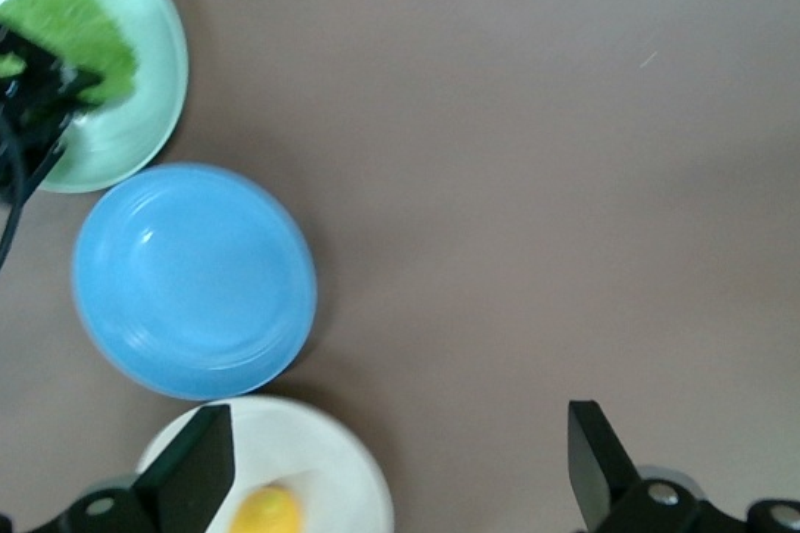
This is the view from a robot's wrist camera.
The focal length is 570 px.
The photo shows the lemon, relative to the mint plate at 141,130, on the right.
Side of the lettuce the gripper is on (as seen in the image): right
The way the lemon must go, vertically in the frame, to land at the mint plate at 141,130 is up.
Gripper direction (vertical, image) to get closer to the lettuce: up.
